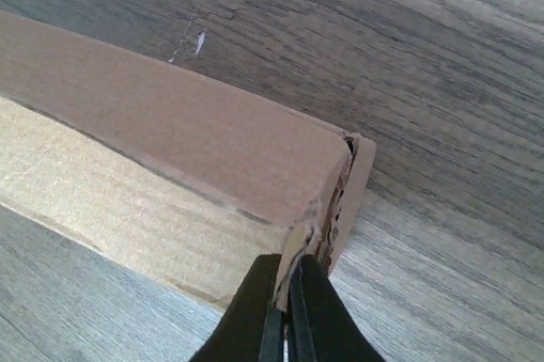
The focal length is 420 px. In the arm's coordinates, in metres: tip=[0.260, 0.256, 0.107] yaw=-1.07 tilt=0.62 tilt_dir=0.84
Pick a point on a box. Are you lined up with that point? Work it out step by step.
Box: at (152, 128)
Going straight down, the gripper lands at: (284, 279)
Gap right in the picture ≈ -0.036 m
Gap up in the picture ≈ 0.036 m
Picture right, in the arm's axes = (cos(yaw), sin(yaw)) = (cos(-1.07), sin(-1.07)) = (0.480, -0.877)
Picture up, in the arm's axes = (-sin(yaw), cos(yaw)) = (0.877, 0.480)
Move = gap right · picture right + gap up · picture up = -0.036 · (0.480, -0.877) + 0.036 · (0.877, 0.480) = (0.014, 0.049) m
Target = tip + move = (0.260, 0.256) + (0.014, 0.049) = (0.274, 0.305) m
Distance to move = √(0.014² + 0.049²) = 0.051 m
Lined up (within 0.02 m)? 0.051 ≥ 0.02, so no
